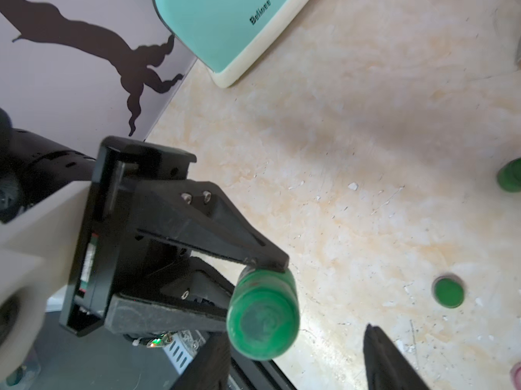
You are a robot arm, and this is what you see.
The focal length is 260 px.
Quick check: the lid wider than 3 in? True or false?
False
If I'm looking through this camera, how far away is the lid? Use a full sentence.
Measured from the camera, the lid is 5 in away.
